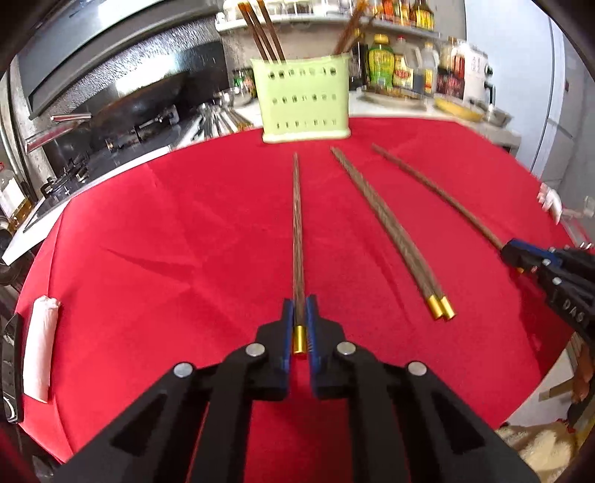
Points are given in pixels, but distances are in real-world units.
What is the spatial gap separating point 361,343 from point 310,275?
5.9cm

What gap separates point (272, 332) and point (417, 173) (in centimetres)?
24.6

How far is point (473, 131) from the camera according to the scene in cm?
37.7

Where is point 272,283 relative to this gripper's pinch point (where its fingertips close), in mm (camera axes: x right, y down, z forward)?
(-17, -12, 28)

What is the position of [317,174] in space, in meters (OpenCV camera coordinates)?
(0.023, -0.085, 0.249)

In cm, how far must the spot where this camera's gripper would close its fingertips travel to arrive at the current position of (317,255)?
5.4

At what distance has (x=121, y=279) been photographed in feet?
0.558

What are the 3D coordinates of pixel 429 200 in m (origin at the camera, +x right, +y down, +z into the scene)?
(0.137, -0.052, 0.206)

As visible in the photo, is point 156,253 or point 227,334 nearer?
point 227,334

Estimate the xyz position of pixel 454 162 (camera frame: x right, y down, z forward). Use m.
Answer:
(0.237, -0.132, 0.265)

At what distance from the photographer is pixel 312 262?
0.168 meters

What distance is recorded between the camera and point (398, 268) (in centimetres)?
15.7

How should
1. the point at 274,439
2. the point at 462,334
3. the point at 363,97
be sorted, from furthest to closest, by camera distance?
the point at 363,97 > the point at 462,334 > the point at 274,439

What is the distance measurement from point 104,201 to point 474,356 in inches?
19.91

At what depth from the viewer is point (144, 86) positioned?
0.331m

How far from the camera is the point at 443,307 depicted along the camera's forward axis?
0.127 m

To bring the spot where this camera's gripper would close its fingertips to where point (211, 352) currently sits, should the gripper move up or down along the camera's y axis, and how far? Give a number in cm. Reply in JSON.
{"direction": "down", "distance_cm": 2.9}

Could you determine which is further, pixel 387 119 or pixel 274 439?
pixel 387 119

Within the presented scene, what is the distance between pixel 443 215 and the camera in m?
0.191

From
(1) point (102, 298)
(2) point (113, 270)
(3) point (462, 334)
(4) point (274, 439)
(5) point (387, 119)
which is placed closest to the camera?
(4) point (274, 439)

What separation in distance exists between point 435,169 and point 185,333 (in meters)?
0.326

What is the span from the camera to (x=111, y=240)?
8.28 inches

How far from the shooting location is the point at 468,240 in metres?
0.167

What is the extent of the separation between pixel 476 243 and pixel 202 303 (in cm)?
23.7

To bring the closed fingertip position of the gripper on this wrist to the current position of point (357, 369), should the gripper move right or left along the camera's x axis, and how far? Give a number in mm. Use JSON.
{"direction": "right", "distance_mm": 20}

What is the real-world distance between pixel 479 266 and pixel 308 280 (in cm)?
14.6

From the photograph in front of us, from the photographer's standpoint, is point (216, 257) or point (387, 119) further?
point (387, 119)
